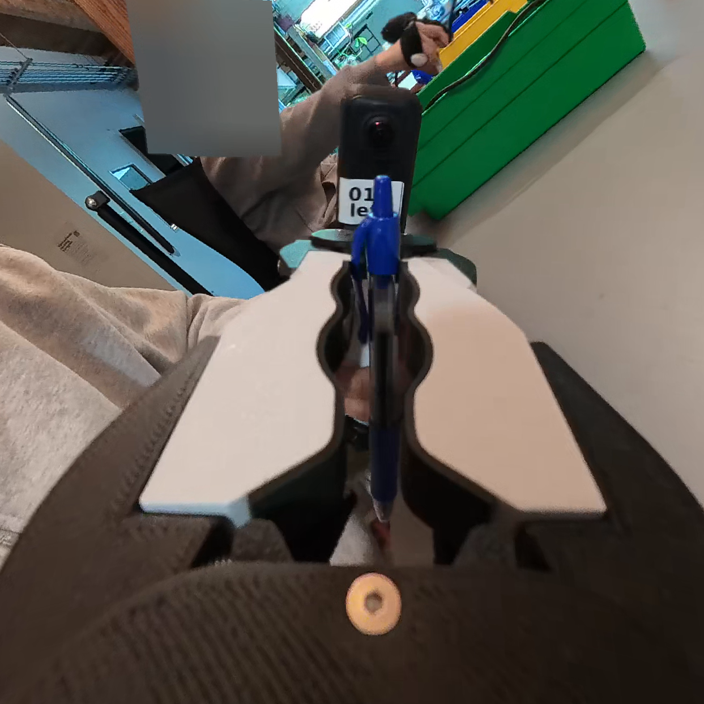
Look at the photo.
(1) Please tell me the depth of pixel column 48, row 376 as seen from the camera.
Solution: 311mm
(2) Which is nearer to us in this shot, pixel column 277, row 392 or pixel column 106, row 261?
Solution: pixel column 277, row 392
(3) At what distance from the camera does pixel column 416, row 433 appear?
Solution: 77mm
(4) Check whether the distance from the camera to pixel column 313, row 303 is below 80mm.
Solution: no
(5) Pixel column 392, row 249 is how far from the camera?
Solution: 130mm
(6) Estimate how far pixel column 106, row 261 lies from pixel column 277, row 392 in the physical scene.
Solution: 4516mm
(7) At what distance from the camera does pixel column 101, row 474 appear?
Solution: 73mm
(8) Not the pixel distance, the real one: how far is pixel column 101, row 474 from pixel column 416, row 433?
Solution: 48mm
